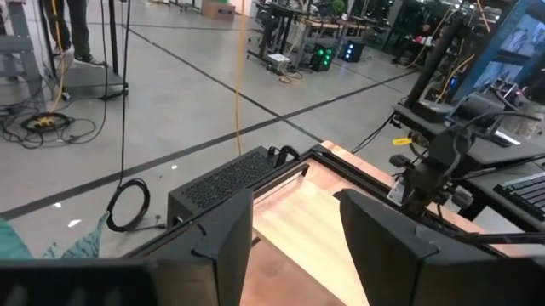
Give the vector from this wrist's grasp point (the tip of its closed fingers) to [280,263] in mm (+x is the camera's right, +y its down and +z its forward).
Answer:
(3, 208, 468)

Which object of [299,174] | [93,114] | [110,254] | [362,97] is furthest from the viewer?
[362,97]

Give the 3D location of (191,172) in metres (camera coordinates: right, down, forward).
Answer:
(-0.615, 0.123, 2.030)

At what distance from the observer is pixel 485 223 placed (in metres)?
0.99

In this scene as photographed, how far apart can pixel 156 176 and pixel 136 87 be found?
1.44m

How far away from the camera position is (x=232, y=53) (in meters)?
4.77

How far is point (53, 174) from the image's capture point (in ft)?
5.51

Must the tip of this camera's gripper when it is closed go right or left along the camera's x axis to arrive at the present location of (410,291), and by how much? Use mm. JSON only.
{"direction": "right", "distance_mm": 21}

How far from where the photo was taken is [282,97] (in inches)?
145.29

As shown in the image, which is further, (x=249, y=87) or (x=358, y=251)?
(x=249, y=87)

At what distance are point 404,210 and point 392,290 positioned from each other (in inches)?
31.86

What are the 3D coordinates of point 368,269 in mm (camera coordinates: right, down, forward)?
(29, 35, 84)

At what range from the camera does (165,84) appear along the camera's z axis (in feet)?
10.27

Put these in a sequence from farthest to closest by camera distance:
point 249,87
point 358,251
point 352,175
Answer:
point 249,87
point 352,175
point 358,251

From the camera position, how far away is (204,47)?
15.268 ft

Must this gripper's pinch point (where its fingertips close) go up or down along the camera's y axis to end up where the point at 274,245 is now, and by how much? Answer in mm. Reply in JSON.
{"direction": "down", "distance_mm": 125}

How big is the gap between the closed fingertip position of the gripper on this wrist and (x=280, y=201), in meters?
0.43

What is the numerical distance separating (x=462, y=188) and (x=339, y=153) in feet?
1.57

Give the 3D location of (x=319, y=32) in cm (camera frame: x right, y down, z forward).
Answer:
(81.6, -222.0, 495.2)

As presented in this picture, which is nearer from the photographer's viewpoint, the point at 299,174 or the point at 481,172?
the point at 299,174

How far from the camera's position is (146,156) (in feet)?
6.69

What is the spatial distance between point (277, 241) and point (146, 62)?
145.64 inches

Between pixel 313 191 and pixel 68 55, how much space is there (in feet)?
10.06

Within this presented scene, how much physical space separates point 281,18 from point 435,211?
4547mm

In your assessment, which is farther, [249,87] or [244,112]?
[249,87]

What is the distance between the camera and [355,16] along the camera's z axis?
5450 millimetres

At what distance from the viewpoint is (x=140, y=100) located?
268.5cm
